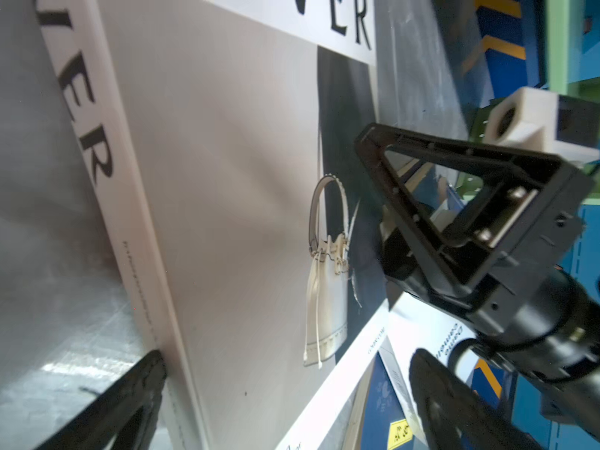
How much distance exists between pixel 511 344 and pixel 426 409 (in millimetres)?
92

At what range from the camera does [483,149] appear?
112 mm

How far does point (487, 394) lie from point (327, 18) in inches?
34.00

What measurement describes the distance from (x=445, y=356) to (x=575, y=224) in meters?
0.247

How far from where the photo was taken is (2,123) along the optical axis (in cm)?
9.1

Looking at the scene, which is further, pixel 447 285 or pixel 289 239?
pixel 289 239

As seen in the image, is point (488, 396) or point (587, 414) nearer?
point (587, 414)

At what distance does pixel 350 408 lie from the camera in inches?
10.86

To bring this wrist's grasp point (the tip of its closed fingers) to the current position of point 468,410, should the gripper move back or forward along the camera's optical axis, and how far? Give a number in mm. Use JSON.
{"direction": "back", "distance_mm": 25}

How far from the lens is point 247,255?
0.368 ft

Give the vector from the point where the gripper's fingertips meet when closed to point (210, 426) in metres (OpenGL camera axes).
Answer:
(-0.029, -0.023, -0.002)

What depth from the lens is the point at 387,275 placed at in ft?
0.663

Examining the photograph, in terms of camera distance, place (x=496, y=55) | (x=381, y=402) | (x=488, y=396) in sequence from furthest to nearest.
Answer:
(x=488, y=396), (x=496, y=55), (x=381, y=402)

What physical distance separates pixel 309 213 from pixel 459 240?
7.3 centimetres

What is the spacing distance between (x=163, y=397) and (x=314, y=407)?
0.091 metres

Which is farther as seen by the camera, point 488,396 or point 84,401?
point 488,396

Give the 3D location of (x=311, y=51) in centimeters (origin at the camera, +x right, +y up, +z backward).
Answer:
(0.6, 9.0, -13.8)

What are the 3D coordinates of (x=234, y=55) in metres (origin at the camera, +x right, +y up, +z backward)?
(-0.027, 0.065, -0.101)

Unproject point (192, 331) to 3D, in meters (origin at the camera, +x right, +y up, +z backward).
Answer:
(-0.040, -0.036, -0.091)

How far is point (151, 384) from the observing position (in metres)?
0.082

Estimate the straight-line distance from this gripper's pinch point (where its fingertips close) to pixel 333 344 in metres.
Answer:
0.078

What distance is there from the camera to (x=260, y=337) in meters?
0.117

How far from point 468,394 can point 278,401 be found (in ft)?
0.292

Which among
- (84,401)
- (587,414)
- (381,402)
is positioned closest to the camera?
(84,401)

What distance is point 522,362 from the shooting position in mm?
145

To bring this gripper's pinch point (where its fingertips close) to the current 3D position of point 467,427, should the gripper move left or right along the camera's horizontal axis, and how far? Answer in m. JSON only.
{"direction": "right", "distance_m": 0.050}

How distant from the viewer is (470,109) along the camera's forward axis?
46.0 cm
